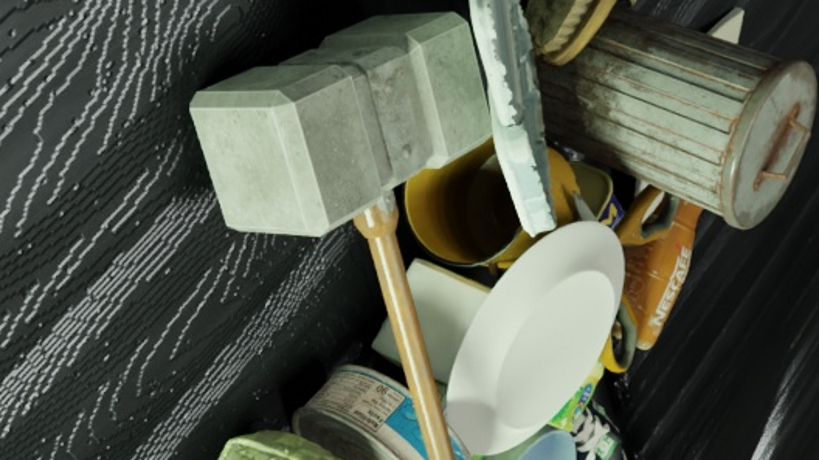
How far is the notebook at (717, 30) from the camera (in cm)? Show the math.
Edges: (731, 8), (645, 238)
Physical size ≈ 22.9 cm
Apparent size = √((731 − 645)² + (238 − 8)²) = 246 px
Focal length ≈ 1420 px
Depth = focal length × physical size / apparent size = 1420 × 22.9 / 246 = 132.2 cm
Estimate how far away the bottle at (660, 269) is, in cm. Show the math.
Edges: (676, 199), (637, 349)
Physical size ≈ 13.2 cm
Apparent size = √((676 − 637)² + (349 − 199)²) = 155 px
Depth = focal length × physical size / apparent size = 1420 × 13.2 / 155 = 120.9 cm
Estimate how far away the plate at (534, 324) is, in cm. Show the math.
Edges: (609, 228), (464, 446)
Physical size ≈ 18.6 cm
Apparent size = √((609 − 464)² + (446 − 228)²) = 262 px
Depth = focal length × physical size / apparent size = 1420 × 18.6 / 262 = 100.8 cm
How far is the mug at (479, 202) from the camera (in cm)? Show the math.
Edges: (403, 209), (576, 209)
Physical size ≈ 12.3 cm
Apparent size = 576 − 403 = 173 px
Depth = focal length × physical size / apparent size = 1420 × 12.3 / 173 = 101.0 cm
